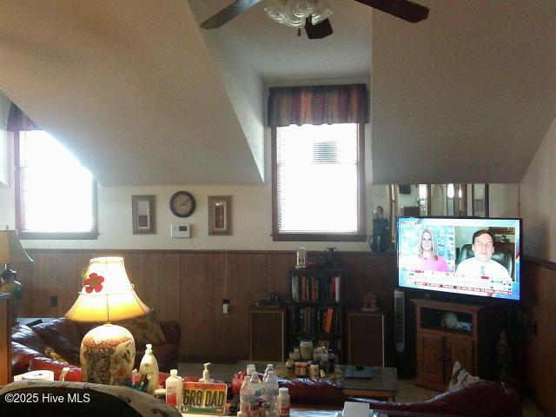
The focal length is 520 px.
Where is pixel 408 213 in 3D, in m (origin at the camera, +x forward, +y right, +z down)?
(5.15, 1.28, 0.05)

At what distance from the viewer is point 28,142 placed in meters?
6.12

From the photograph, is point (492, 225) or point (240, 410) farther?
point (492, 225)

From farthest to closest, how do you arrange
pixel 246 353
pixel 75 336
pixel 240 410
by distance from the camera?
pixel 246 353, pixel 75 336, pixel 240 410

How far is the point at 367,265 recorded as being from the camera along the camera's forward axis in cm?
548

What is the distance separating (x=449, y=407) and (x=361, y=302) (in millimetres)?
3216

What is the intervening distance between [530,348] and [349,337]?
1603 millimetres

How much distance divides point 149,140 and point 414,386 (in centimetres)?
342

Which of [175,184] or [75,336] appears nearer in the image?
[75,336]

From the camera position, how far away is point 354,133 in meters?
5.58

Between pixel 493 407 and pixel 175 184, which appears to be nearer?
pixel 493 407

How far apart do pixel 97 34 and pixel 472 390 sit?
3343 mm

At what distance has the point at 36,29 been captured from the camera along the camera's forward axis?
3.80 metres

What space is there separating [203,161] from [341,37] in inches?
72.4

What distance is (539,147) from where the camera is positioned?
4.51 metres

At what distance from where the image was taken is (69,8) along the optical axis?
11.8 ft

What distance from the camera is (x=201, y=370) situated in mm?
5367

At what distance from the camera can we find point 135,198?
5.95 m

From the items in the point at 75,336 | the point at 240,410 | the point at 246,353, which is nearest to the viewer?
the point at 240,410

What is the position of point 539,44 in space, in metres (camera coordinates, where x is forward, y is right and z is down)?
(3.50, 1.74, -1.09)

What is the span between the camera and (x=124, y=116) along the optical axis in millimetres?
4723

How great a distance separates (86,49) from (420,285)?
351cm

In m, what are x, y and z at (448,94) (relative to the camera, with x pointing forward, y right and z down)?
(4.08, 1.33, -0.89)
